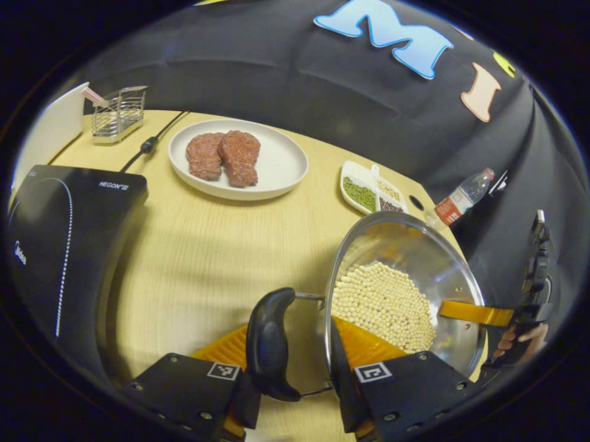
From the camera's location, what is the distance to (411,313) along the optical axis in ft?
0.667

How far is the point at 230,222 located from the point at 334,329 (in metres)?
0.165

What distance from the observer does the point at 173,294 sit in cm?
13.9

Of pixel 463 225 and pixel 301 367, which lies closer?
pixel 301 367

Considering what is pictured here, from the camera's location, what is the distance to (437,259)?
23.8cm

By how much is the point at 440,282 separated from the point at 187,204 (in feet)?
1.241

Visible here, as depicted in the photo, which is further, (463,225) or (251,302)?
(463,225)

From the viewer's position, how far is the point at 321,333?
98 mm

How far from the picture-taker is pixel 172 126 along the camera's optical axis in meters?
0.302

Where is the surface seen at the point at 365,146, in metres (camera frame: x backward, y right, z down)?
(-0.517, 0.206, -0.253)

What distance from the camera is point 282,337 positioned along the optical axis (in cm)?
8.8

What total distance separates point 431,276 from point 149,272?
36.4 centimetres

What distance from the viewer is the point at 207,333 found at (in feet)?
0.423

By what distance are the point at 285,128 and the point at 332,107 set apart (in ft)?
0.458

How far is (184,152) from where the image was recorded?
24.5 cm

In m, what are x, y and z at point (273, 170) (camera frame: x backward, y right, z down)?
(-0.295, -0.033, -0.088)

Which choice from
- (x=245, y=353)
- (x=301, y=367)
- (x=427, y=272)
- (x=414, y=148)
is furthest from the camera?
(x=414, y=148)

